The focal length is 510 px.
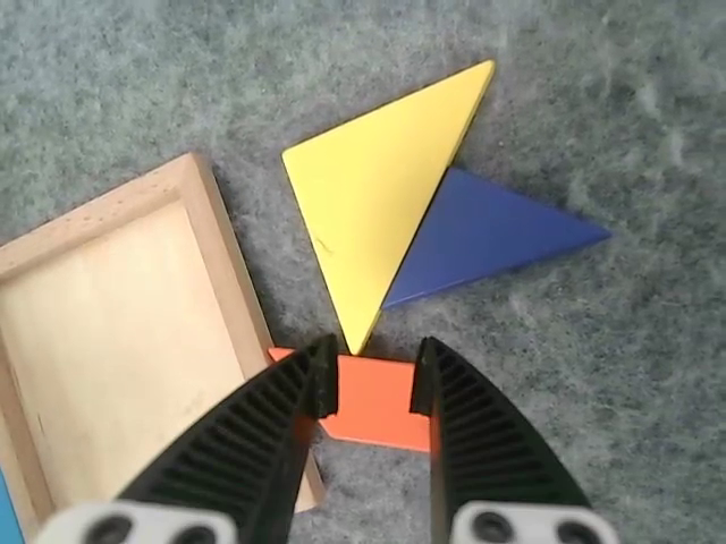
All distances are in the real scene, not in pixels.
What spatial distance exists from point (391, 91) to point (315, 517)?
14.3cm

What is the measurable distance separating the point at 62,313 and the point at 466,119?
16.1cm

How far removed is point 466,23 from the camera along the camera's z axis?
0.154 meters

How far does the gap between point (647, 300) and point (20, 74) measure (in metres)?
0.236

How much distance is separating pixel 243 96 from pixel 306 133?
0.087 ft

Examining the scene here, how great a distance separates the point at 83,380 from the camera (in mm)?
194

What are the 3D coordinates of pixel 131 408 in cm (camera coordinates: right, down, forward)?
(-8.3, 5.2, 18.9)

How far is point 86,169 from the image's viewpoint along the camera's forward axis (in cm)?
19.5

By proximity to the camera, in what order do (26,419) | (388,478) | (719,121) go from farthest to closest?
(26,419), (388,478), (719,121)

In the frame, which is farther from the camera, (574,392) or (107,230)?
(107,230)

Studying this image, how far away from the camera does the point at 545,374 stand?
0.500 feet

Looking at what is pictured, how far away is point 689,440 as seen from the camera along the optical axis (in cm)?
14.3

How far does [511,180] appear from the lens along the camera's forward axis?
153 mm

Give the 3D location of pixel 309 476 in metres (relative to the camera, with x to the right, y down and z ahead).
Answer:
(-0.016, 0.068, 0.167)

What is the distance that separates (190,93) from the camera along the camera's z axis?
0.594ft

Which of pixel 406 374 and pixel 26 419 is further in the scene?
pixel 26 419

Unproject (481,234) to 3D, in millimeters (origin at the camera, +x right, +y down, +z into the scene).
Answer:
(36, -9, 148)

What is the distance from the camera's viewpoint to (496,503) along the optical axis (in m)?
0.077

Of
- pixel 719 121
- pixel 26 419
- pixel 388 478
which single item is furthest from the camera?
pixel 26 419

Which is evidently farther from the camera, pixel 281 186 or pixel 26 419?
pixel 26 419

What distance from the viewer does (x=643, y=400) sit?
0.145 m

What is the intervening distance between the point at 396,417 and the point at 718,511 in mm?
92
